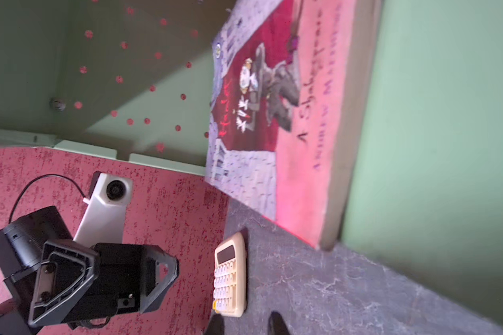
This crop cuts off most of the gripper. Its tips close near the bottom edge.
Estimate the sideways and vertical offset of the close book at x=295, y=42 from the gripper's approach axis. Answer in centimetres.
2.2 cm to the right; 8.5 cm up
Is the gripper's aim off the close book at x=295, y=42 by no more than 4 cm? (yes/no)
no
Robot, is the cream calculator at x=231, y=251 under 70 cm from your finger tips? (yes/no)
yes
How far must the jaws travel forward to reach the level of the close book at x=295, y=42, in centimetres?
approx. 6.6 cm
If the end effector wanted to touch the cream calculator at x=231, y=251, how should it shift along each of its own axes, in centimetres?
2.2 cm to the left; 24.2 cm down; 32.0 cm forward
